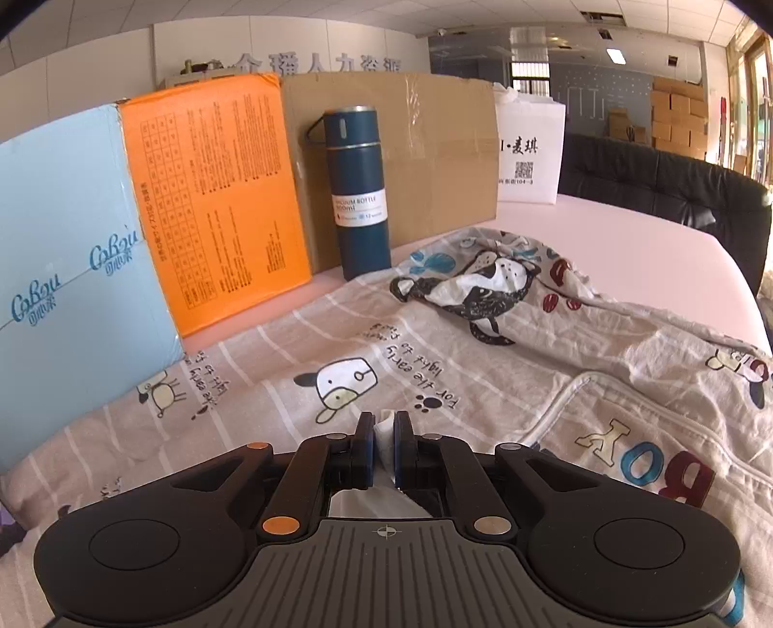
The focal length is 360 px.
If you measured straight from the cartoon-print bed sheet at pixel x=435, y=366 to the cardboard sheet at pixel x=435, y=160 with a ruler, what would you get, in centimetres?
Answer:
38 cm.
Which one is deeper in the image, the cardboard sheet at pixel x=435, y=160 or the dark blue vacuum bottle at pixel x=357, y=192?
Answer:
The cardboard sheet.
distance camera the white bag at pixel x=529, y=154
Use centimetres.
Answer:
68 cm.
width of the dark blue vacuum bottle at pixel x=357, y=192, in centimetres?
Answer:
6 cm.
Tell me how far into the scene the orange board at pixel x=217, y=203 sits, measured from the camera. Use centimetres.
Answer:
35 cm.
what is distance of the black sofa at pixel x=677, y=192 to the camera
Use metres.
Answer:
1.11 m.
